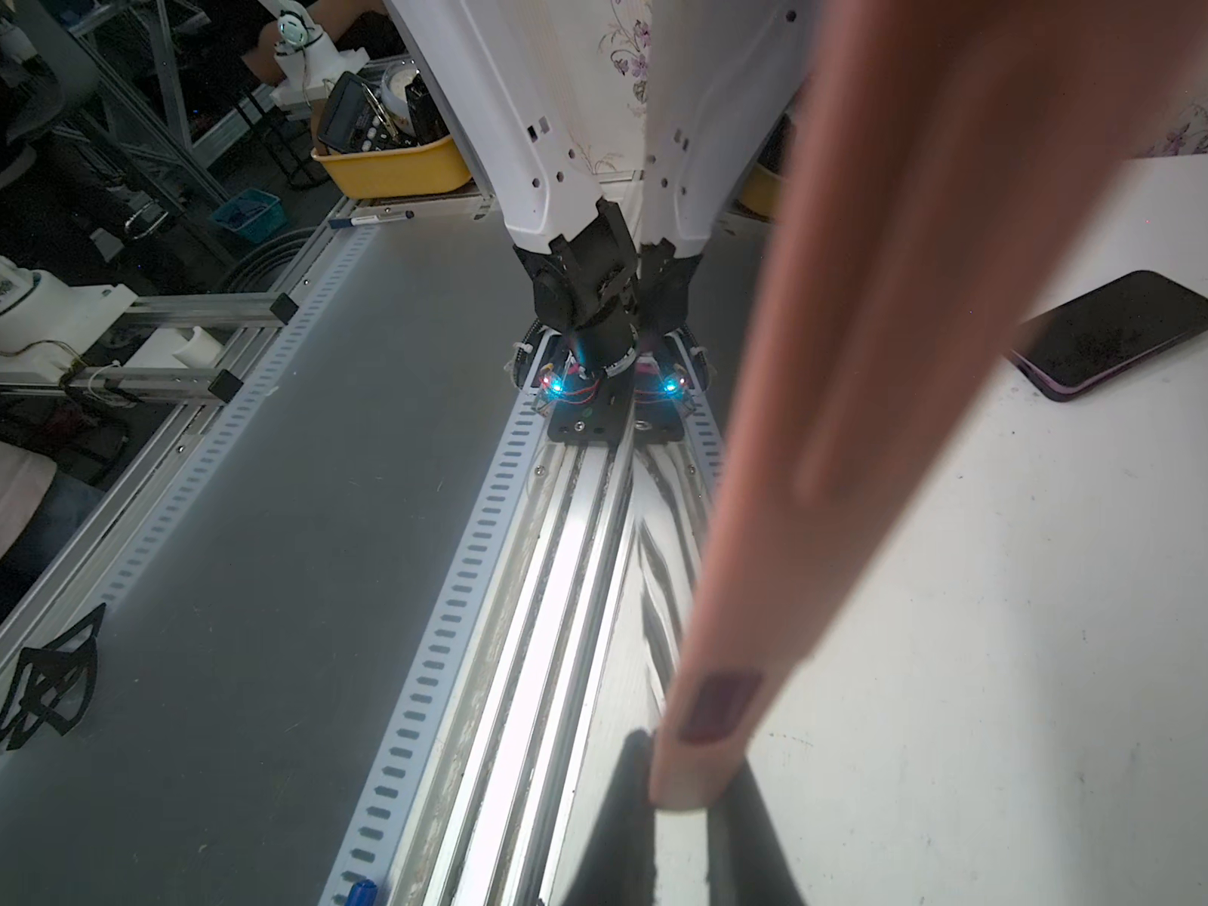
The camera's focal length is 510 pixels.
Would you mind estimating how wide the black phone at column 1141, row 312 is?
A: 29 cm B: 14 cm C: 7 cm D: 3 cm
C
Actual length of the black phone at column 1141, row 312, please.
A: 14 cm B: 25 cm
A
